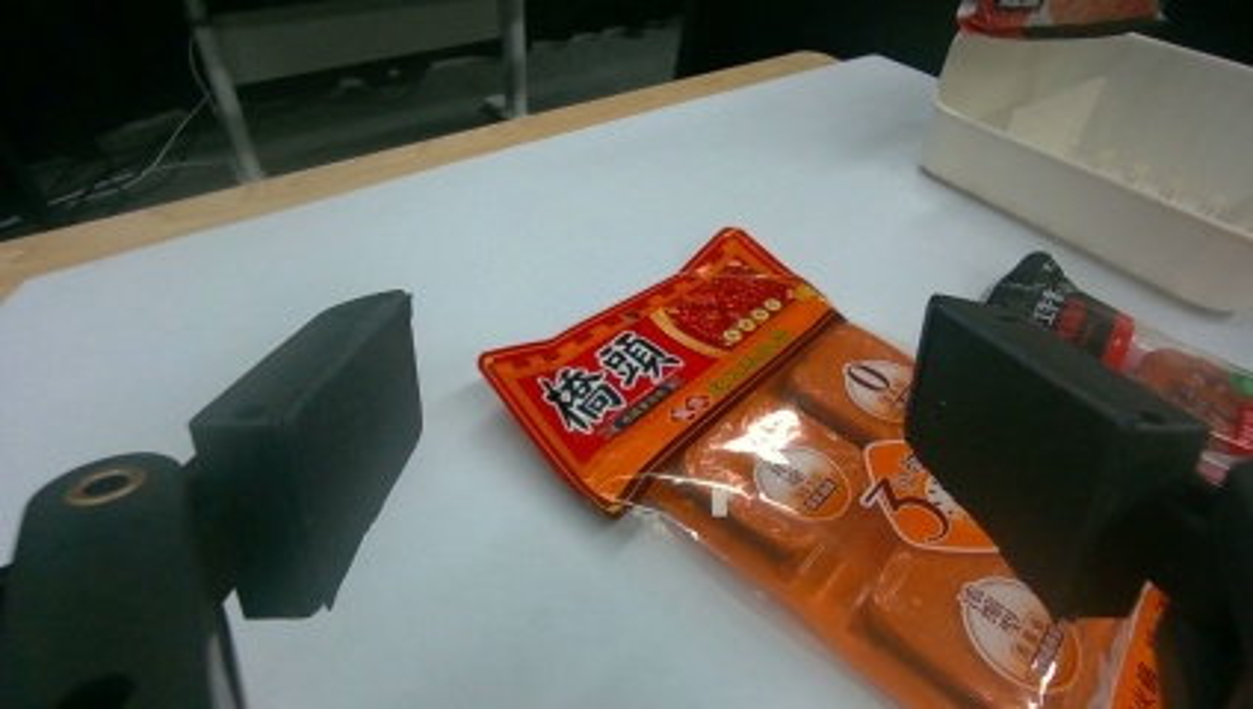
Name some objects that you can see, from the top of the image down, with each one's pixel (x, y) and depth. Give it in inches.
white plastic basket: [1136, 152]; 18.2 in
orange snack package: [728, 400]; 10.6 in
red food package: [607, 400]; 10.7 in

